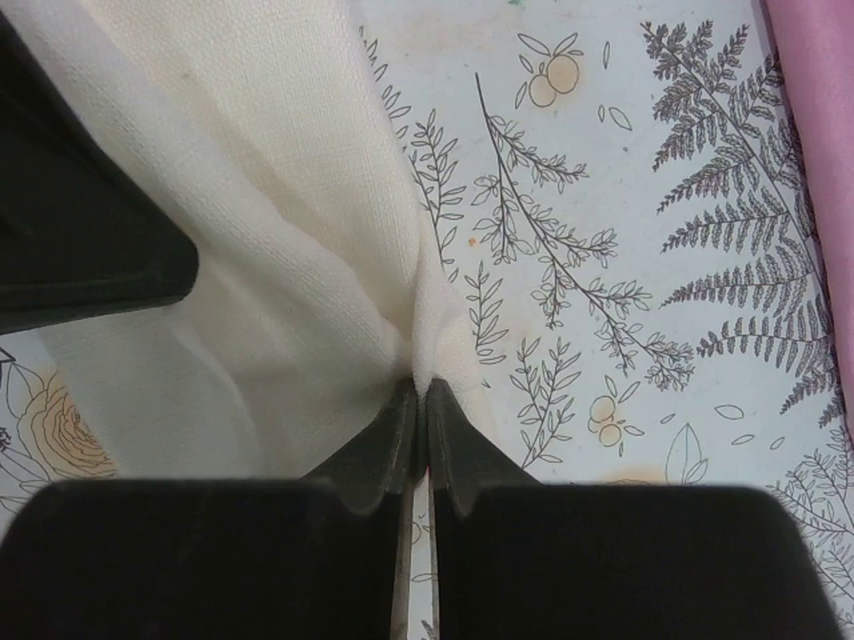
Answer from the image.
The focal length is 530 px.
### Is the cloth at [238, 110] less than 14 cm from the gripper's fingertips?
yes

